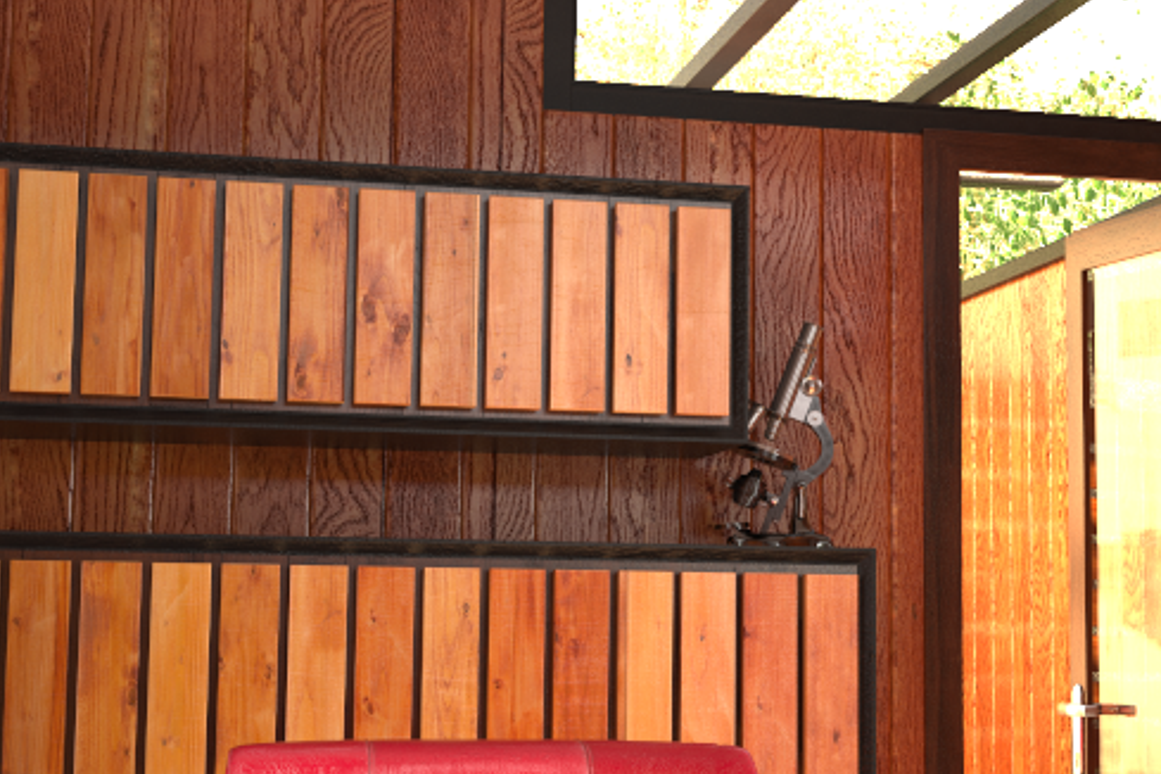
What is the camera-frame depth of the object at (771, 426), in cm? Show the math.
Edges: (807, 321), (797, 545)
Physical span across the view ≈ 34.6 cm
Apparent span = √((807 − 797)² + (545 − 321)²) = 224 px
Focal length ≈ 2110 px
Depth = focal length × physical span ÷ apparent span = 2110 × 34.6 ÷ 224 = 325.9 cm
